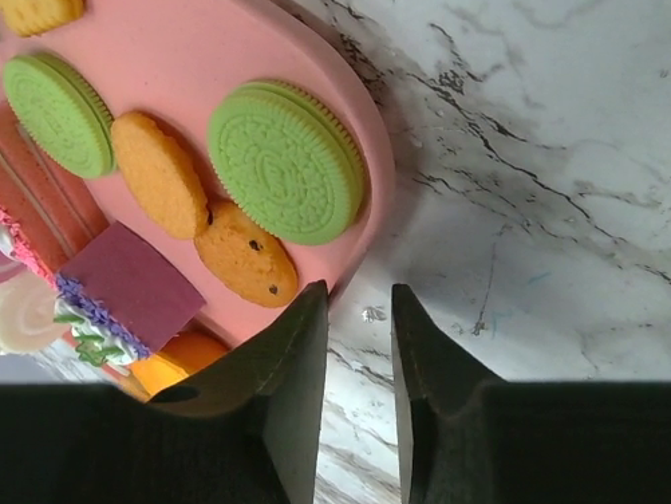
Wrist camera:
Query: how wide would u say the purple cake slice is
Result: 47 mm
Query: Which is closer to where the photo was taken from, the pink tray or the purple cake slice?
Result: the pink tray
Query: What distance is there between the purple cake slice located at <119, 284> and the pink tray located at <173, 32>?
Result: 112 mm
